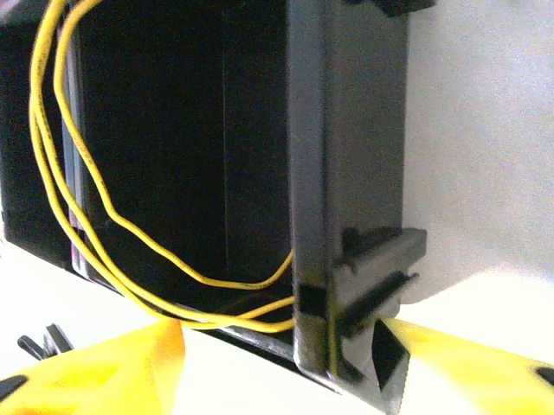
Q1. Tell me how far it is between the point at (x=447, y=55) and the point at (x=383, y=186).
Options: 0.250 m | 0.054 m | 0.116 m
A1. 0.054 m

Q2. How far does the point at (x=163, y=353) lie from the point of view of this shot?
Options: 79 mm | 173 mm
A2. 79 mm

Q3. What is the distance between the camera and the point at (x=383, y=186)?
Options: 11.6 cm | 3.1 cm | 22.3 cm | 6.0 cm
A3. 11.6 cm

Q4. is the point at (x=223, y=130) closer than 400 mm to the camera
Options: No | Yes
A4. Yes

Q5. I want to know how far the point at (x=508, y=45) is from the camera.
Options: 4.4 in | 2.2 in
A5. 4.4 in

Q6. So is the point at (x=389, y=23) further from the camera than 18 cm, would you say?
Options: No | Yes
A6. No

